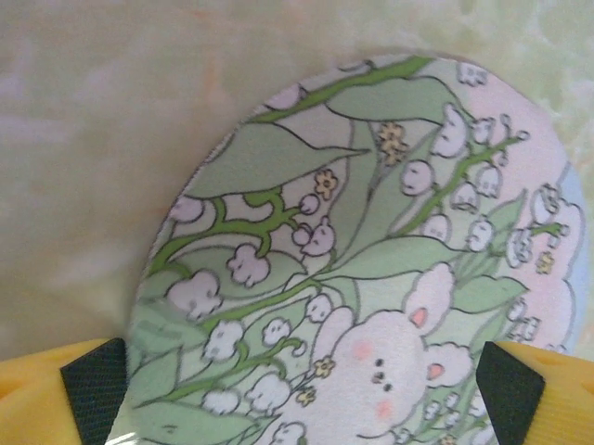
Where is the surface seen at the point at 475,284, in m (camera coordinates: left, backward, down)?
(-0.064, -0.131, 0.022)

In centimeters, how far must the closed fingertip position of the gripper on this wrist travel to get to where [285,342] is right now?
1.4

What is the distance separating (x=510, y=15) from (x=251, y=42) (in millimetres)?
87

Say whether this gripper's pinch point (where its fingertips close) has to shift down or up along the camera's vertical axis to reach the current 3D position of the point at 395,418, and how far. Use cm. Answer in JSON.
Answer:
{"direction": "down", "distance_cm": 4.1}

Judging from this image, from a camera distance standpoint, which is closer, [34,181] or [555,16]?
[34,181]

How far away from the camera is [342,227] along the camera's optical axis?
107 millimetres

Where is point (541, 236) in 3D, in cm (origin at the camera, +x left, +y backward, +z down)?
(-9.4, -13.9, 0.6)

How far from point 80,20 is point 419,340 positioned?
0.433 ft

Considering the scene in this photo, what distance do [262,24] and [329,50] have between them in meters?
0.019

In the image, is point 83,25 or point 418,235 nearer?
point 83,25

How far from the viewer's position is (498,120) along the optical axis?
12.1cm

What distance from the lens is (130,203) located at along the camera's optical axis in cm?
8.7

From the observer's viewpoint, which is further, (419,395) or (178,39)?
(419,395)

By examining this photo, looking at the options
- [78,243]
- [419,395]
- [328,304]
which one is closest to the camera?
[78,243]

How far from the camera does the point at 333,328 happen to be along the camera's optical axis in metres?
0.112

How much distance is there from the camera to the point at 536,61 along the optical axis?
0.404 feet

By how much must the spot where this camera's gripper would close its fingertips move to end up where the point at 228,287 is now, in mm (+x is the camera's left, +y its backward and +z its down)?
(19, -3, -12)

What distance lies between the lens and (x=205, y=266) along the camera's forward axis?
9.5 centimetres

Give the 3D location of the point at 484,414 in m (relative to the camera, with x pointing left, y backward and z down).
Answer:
(-0.077, -0.147, 0.079)

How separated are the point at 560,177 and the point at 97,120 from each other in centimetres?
15.4

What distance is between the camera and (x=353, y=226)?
10.8cm

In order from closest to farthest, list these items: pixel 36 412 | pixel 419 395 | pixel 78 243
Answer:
pixel 36 412, pixel 78 243, pixel 419 395

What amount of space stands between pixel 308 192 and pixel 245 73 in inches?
1.36

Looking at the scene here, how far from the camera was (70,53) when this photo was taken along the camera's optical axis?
0.077 meters

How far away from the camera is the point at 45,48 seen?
76mm

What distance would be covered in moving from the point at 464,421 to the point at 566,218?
0.295 feet

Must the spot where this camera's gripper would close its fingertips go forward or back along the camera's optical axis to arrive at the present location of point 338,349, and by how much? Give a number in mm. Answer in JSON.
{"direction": "forward", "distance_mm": 19}
